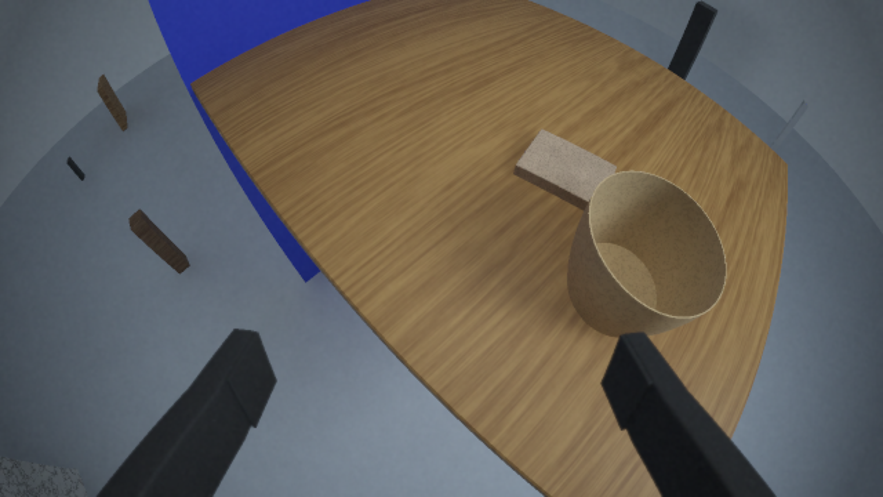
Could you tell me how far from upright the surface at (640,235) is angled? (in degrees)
15

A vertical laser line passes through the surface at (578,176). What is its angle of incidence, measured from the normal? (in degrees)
0

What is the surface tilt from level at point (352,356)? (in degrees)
0

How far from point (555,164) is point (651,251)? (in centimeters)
15.1

